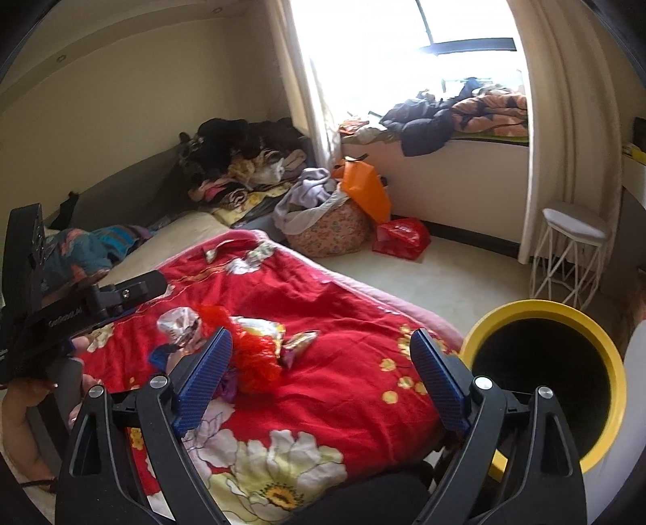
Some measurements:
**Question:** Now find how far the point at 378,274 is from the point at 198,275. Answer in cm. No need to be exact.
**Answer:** roughly 96 centimeters

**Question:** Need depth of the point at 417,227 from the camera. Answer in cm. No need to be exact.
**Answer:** roughly 144 centimeters

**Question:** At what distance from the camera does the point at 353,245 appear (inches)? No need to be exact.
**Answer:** roughly 61 inches

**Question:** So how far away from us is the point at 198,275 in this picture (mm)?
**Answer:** roughly 603 millimeters

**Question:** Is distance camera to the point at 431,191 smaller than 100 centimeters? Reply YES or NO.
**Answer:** NO

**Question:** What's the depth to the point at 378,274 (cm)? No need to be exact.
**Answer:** roughly 132 centimeters

